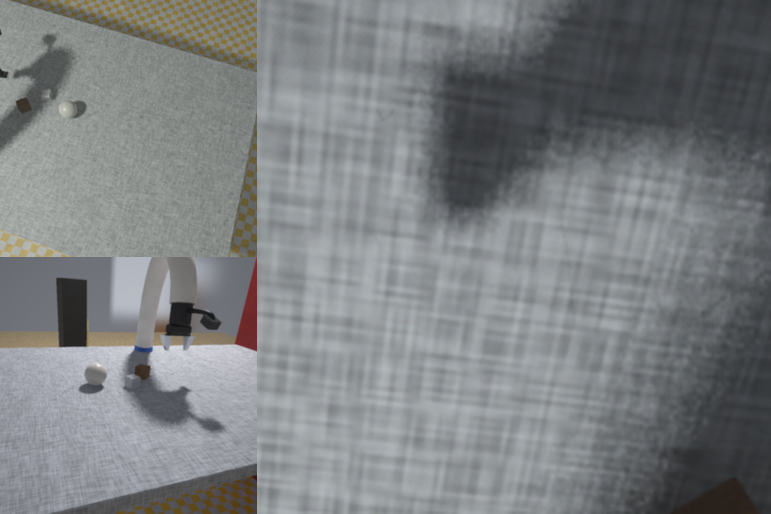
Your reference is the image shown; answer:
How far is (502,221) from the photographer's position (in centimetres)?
20.1

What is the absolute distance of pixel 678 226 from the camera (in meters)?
0.207

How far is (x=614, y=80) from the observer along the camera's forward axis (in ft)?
0.635

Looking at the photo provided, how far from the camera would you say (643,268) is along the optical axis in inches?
8.25

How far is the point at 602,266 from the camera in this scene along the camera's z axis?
0.682ft
